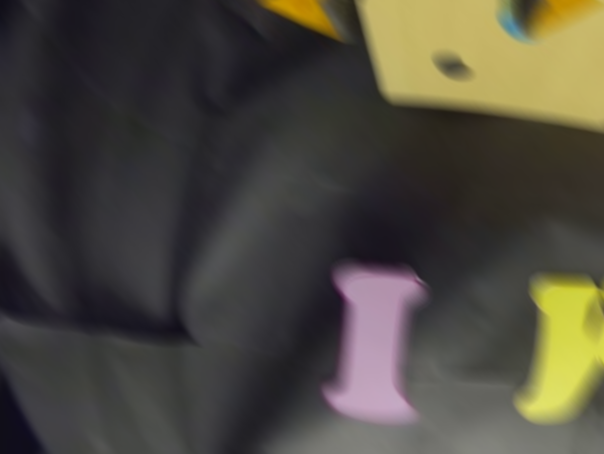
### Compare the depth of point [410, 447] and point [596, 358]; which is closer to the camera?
Point [596, 358]

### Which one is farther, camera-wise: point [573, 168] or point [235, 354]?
Point [235, 354]

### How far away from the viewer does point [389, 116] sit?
About 30.2 in

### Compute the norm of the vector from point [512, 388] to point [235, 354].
About 22.5 in

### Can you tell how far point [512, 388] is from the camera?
About 25.0 in

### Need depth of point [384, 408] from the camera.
About 27.6 in

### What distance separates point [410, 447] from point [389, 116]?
About 30.6 in

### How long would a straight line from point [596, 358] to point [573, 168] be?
About 17.7 in

